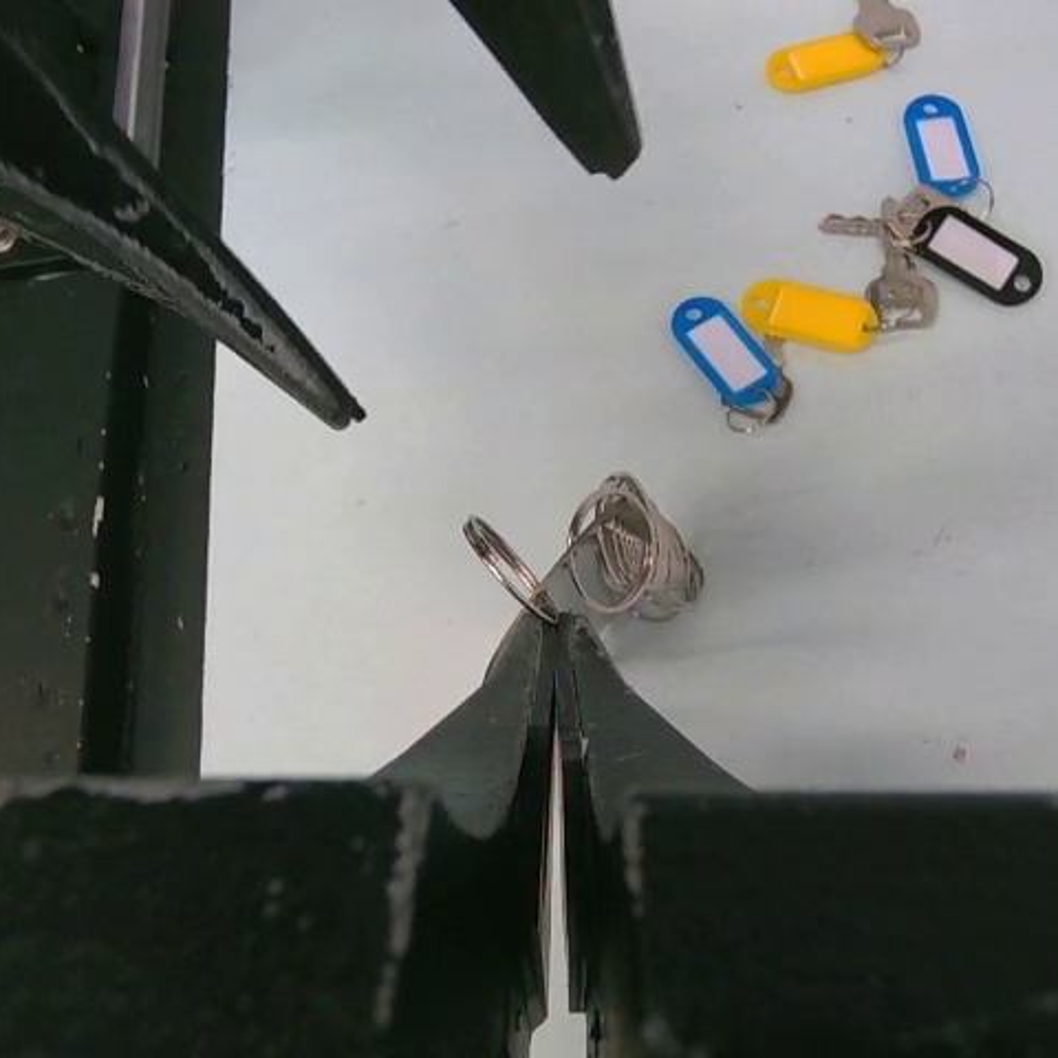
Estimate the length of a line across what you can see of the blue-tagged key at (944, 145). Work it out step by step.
Physical span ≈ 2.3 cm
Opposite edges: (913, 156), (970, 138)
Span in the image = √((970 − 913)² + (156 − 138)²) = 60 px
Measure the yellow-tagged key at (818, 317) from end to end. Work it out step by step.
Physical span ≈ 4.8 cm
Opposite edges: (743, 300), (876, 331)
Span in the image = √((876 − 743)² + (331 − 300)²) = 137 px
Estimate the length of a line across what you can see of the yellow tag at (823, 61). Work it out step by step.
Physical span ≈ 4.3 cm
Opposite edges: (767, 77), (874, 48)
Span in the image = √((874 − 767)² + (77 − 48)²) = 111 px
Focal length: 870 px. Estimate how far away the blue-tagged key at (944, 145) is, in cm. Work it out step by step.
Depth = focal length × physical span / span in the image = 870 × 2.3 / 60 = 33.3 cm
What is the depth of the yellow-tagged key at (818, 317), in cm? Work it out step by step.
Depth = focal length × physical span / span in the image = 870 × 4.8 / 137 = 30.5 cm
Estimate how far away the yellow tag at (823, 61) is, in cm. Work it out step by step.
Depth = focal length × physical span / span in the image = 870 × 4.3 / 111 = 33.7 cm
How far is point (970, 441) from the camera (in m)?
0.295
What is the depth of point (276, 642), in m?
0.301
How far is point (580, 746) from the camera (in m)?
0.088
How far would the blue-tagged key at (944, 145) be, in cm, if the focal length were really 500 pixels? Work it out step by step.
Depth = focal length × physical span / span in the image = 500 × 2.3 / 60 = 19.2 cm
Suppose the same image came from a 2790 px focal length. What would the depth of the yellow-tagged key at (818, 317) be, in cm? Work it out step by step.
Depth = focal length × physical span / span in the image = 2790 × 4.8 / 137 = 97.8 cm
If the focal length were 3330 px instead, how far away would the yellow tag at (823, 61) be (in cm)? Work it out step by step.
Depth = focal length × physical span / span in the image = 3330 × 4.3 / 111 = 129.0 cm
